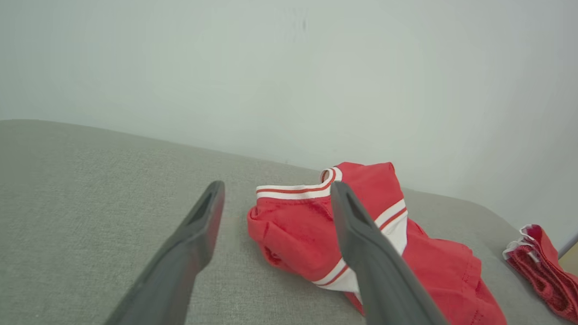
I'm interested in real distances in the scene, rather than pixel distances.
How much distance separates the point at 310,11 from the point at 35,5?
1.632 feet

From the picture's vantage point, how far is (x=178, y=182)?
0.329 metres

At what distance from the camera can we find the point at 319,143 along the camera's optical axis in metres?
0.673

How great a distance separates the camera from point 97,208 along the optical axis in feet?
0.826

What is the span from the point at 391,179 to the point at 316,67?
1.230 feet

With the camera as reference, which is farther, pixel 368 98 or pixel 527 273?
pixel 368 98

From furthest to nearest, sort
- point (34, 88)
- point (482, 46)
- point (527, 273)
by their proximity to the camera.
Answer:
1. point (482, 46)
2. point (34, 88)
3. point (527, 273)

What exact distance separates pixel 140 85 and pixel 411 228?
1.768 feet

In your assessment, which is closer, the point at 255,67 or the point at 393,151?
the point at 255,67

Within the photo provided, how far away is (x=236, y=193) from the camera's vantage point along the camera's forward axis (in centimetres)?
34.8

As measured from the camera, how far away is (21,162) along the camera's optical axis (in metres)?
0.278

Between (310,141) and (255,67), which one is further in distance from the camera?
(310,141)

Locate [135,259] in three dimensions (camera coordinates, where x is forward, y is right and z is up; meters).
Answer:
(0.221, -0.132, -0.083)

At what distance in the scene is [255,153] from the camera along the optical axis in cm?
64.8

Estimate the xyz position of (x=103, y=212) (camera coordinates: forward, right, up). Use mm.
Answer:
(251, -183, -50)

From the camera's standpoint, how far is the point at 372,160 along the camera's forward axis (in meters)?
0.728

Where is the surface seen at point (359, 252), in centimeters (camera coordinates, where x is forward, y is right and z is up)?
(8.0, 2.0, -2.6)

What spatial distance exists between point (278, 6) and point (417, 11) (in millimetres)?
300

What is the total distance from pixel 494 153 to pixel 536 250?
0.510 m

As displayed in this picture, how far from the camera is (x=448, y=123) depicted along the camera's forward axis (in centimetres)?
72.6

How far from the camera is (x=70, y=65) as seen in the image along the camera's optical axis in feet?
1.561

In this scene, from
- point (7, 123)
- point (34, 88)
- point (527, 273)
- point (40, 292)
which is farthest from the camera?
point (34, 88)

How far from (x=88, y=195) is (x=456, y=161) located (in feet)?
2.871
